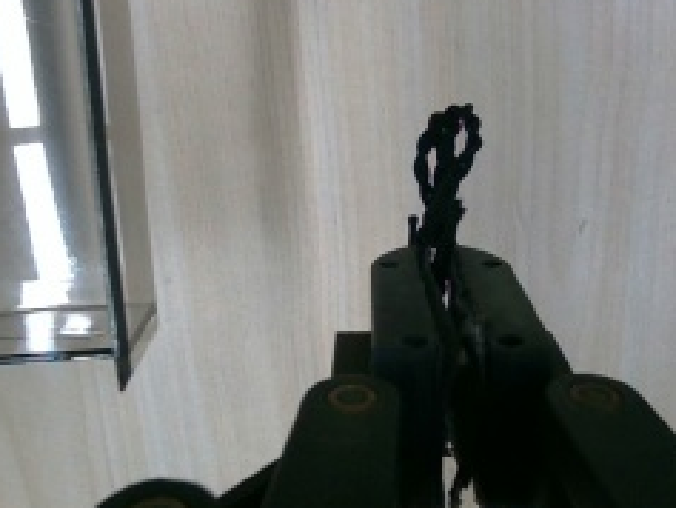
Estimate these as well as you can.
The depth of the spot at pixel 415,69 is 19.2 cm.
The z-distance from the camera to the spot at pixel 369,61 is 19.1 cm.
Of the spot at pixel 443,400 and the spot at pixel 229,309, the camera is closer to the spot at pixel 443,400.
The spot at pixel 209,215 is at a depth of 20.1 cm.
